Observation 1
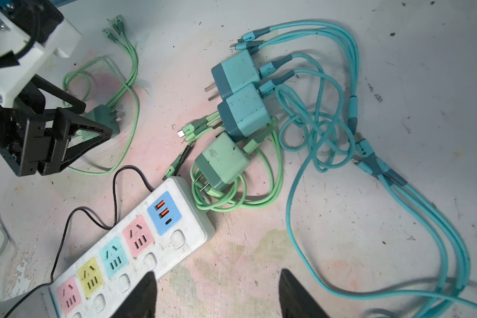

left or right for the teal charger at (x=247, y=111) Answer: To bring the tool in line with the teal charger at (x=247, y=111), nudge it right.
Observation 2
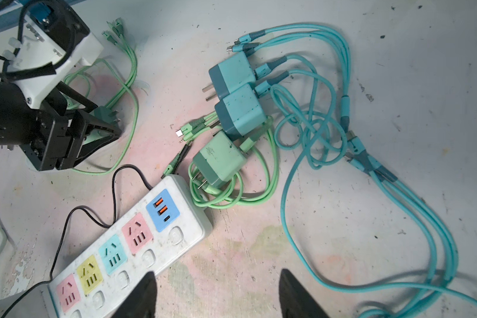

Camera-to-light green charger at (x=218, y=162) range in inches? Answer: From the viewpoint of this photo, the light green charger at (x=218, y=162) is 8.2 inches away.
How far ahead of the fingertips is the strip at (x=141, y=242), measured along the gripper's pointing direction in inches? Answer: The forward offset of the strip at (x=141, y=242) from the gripper's fingertips along the gripper's axis is 4.2 inches.
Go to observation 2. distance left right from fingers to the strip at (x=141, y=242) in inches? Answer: The horizontal offset in the image from the tool tip to the strip at (x=141, y=242) is 3.2 inches left.
